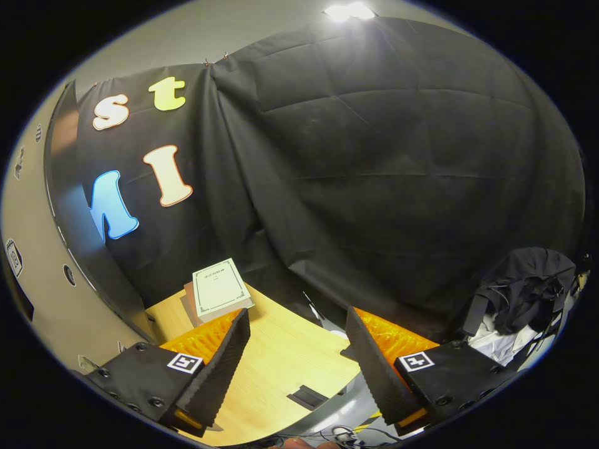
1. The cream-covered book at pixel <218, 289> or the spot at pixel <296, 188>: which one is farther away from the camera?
The spot at pixel <296, 188>.
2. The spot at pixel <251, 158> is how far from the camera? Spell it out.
Eighty-two centimetres.
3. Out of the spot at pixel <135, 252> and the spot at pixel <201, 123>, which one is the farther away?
The spot at pixel <201, 123>.
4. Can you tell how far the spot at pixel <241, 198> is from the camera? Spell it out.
Ninety-one centimetres.
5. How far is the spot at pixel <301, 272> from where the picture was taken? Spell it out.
Eighty-eight centimetres.
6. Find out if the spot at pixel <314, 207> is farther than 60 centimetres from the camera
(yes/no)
Yes.
